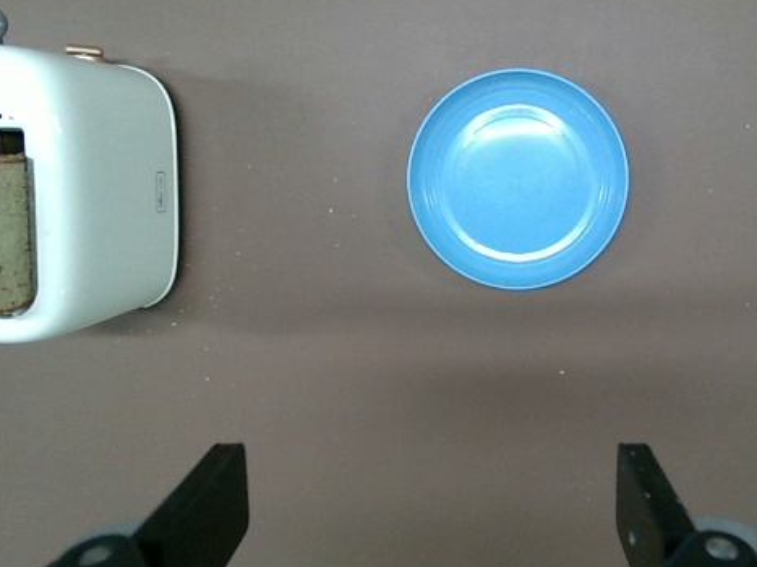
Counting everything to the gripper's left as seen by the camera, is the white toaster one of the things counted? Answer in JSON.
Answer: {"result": "yes"}
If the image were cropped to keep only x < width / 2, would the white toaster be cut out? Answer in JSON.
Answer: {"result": "no"}
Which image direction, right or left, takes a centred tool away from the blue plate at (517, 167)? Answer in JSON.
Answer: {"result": "left"}
